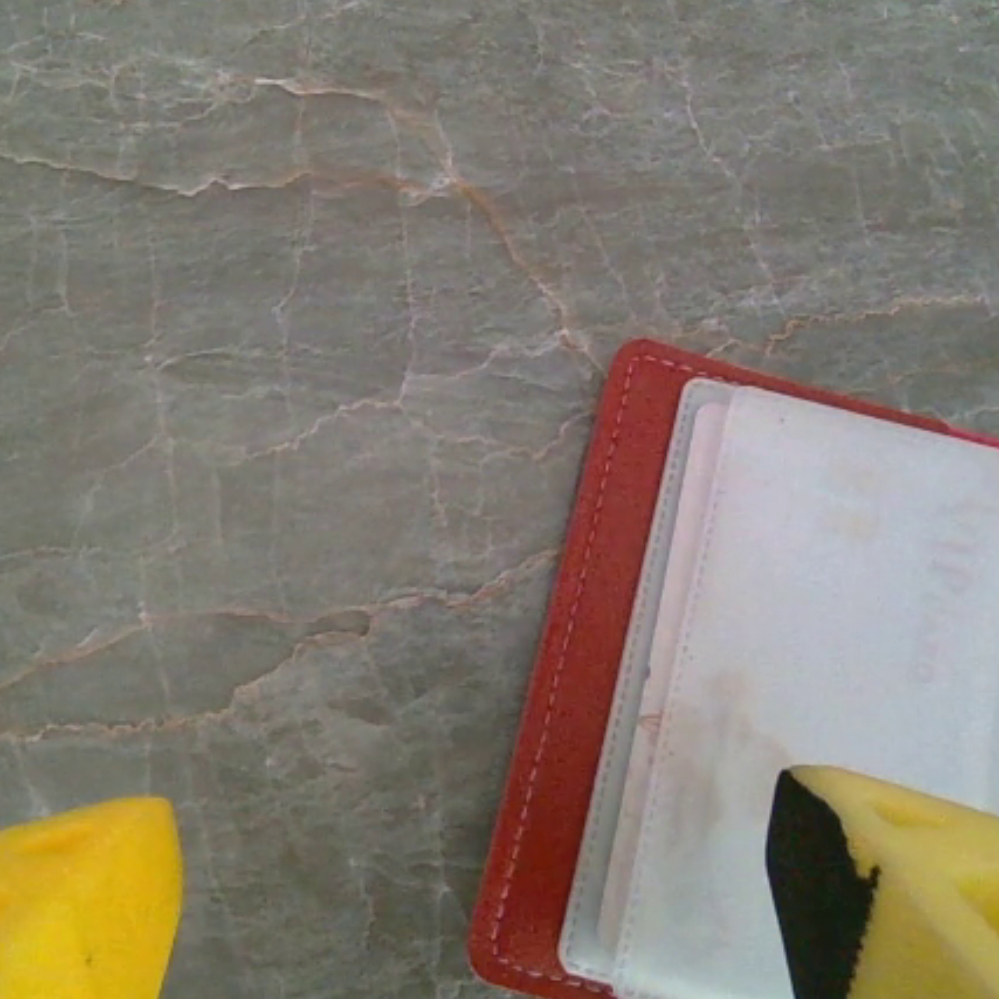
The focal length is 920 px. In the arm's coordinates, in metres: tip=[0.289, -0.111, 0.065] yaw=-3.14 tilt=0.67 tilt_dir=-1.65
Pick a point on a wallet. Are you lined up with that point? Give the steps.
Wallet: pixel (808, 574)
Spot straight below the gripper: (454, 767)
Offset right in the image ≈ 0.056 m
Offset up in the image ≈ 0.030 m
Image right, in the arm's axes = (cos(yaw), sin(yaw)) = (cos(-3.14), sin(-3.14)) = (-1.000, -0.002)
Image up, in the arm's axes = (-sin(yaw), cos(yaw)) = (0.002, -1.000)
Move = offset right × image right + offset up × image up = 0.056 × (-1.000, -0.002) + 0.030 × (0.002, -1.000) = (-0.056, -0.030) m
Goal = tip + move = (0.289, -0.111) + (-0.056, -0.030) = (0.233, -0.141) m
Distance to move = √((-0.056)² + (-0.030)²) = 0.064 m
Lined up (within 0.02 m)? 0.064 ≥ 0.02, so no
